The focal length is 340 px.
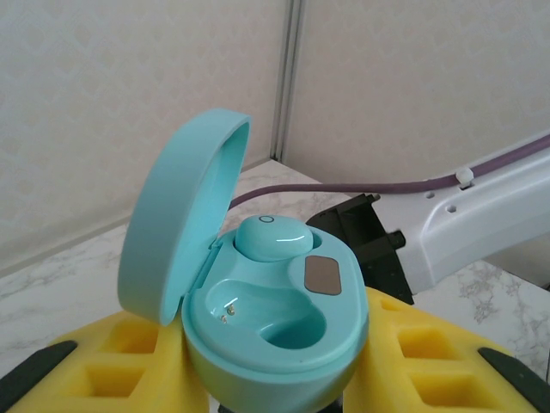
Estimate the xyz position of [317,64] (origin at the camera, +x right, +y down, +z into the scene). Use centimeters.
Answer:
(11.3, -35.4, 84.2)

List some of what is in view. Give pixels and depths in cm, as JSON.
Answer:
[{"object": "teal charging case", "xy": [276, 336], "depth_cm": 6.9}]

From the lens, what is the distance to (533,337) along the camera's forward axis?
1.760 feet

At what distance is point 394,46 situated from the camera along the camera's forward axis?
0.710 metres

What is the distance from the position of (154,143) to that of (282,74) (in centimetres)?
40.6

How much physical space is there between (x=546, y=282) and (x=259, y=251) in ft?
2.774

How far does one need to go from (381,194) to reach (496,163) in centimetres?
7.3

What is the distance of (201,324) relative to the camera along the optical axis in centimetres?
6.2

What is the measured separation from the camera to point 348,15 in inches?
29.30

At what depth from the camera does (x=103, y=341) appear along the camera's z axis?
0.206 feet

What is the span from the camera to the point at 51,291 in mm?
513

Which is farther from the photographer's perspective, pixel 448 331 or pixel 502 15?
pixel 502 15

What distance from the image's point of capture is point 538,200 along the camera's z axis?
20.5 centimetres

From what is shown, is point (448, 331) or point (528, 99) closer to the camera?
point (448, 331)

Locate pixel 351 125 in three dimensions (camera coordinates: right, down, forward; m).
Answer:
(0.198, -0.204, 0.848)

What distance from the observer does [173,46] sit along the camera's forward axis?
0.618 metres

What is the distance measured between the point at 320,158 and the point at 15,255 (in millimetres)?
718

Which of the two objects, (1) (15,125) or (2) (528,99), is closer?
(1) (15,125)
